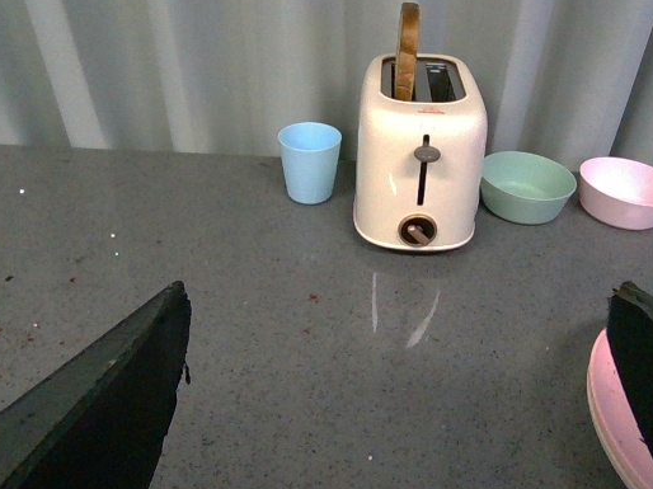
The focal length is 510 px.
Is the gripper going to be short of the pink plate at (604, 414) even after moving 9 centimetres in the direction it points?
Yes.

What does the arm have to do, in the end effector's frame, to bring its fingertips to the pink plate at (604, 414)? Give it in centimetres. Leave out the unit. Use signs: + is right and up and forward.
[17.7, -25.6, 16.1]

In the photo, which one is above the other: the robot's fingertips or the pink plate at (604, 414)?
The robot's fingertips.

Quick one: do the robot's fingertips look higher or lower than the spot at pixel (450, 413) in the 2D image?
Higher.

